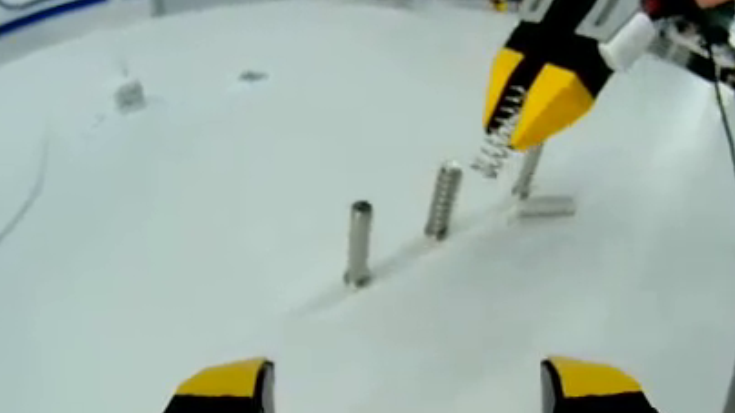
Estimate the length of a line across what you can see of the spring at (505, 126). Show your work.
Actual size ≈ 5.1 cm
Endpoints: (484, 175), (523, 89)
Size in the image = sqrt((523 - 484)^2 + (175 - 89)^2) = 94 px
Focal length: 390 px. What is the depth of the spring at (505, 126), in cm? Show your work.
Depth = focal length * actual size / size in the image = 390 * 5.1 / 94 = 21.2 cm
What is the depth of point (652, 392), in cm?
17.3
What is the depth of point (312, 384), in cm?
16.9
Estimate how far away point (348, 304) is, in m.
0.214
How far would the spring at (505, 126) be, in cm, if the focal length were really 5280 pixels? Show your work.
Depth = focal length * actual size / size in the image = 5280 * 5.1 / 94 = 286.5 cm
